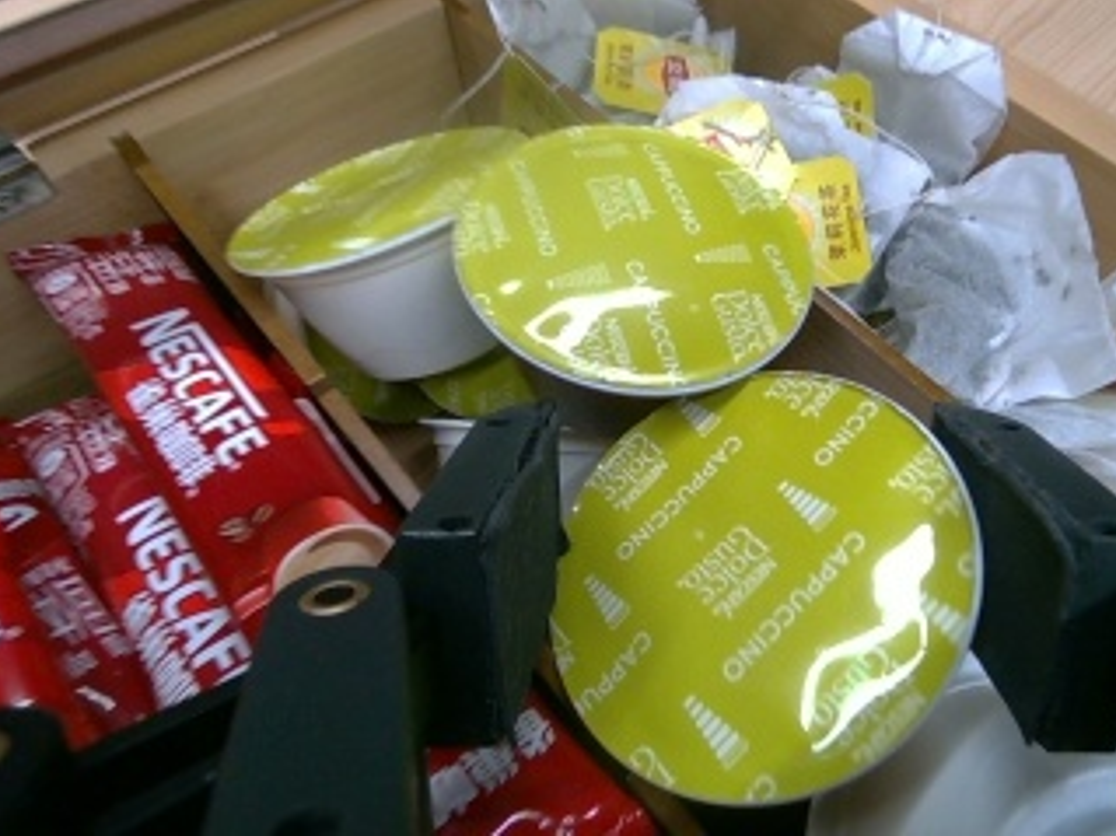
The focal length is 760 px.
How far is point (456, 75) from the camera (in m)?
0.170
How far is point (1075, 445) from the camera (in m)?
0.119
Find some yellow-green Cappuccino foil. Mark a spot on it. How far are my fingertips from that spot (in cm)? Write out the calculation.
Where the fingertips would meet: at (733, 467), depth ~ 11.4 cm
Yellow-green Cappuccino foil: at (764, 620), depth ~ 7.6 cm
Ahead = object depth - fingertip depth = 7.6 - 11.4 = -3.8 cm
Right of the fingertips ~ 0.0 cm
Down from the fingertips ~ 1.3 cm
Distance = sqrt(ahead**2 + right**2 + down**2) = sqrt((-3.8)**2 + 0.0**2 + 1.3**2) = 4.0 cm
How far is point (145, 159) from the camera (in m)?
0.136
